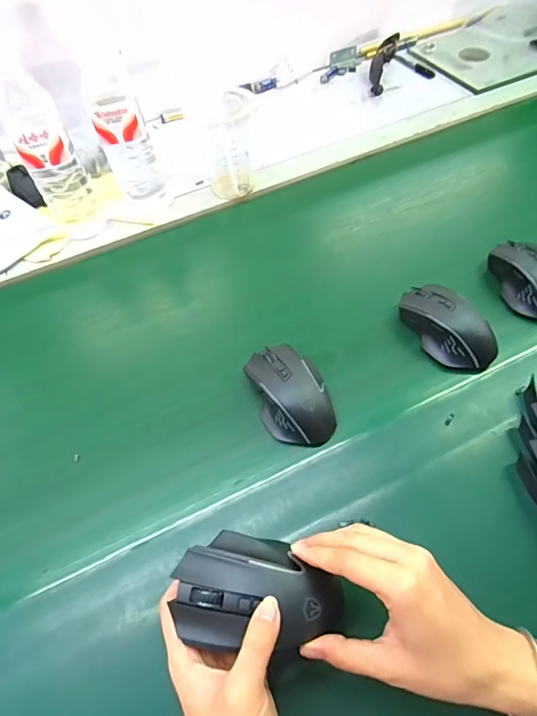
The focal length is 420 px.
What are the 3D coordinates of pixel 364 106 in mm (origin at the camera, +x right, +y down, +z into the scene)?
(173, -457, 770)

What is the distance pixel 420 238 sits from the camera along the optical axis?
2.003ft

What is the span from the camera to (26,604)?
1.183ft

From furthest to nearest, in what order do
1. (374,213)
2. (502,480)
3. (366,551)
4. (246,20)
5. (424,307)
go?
(246,20) > (374,213) > (424,307) > (502,480) > (366,551)

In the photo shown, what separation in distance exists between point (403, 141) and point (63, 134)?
0.505 m

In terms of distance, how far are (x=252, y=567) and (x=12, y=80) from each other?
0.554 meters

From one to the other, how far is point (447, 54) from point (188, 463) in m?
0.892

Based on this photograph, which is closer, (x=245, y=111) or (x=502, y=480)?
(x=502, y=480)

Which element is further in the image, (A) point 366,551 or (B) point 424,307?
(B) point 424,307

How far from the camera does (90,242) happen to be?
2.004ft

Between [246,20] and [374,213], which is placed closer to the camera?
[374,213]

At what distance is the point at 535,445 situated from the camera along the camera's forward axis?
1.200 feet

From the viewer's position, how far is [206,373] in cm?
49.3

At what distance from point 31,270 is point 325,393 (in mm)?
446

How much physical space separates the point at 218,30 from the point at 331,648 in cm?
87.2

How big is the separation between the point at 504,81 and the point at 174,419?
0.831m

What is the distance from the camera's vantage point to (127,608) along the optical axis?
0.354 m

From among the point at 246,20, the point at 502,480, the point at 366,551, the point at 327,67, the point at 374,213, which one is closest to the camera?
the point at 366,551

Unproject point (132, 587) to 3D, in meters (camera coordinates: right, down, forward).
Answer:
(-0.117, 0.196, 0.363)

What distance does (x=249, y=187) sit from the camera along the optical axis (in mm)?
640

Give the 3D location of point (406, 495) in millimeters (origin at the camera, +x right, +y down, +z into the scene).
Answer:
(127, 126, 389)

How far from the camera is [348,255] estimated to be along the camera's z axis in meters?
0.610

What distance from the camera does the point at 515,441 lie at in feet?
1.330
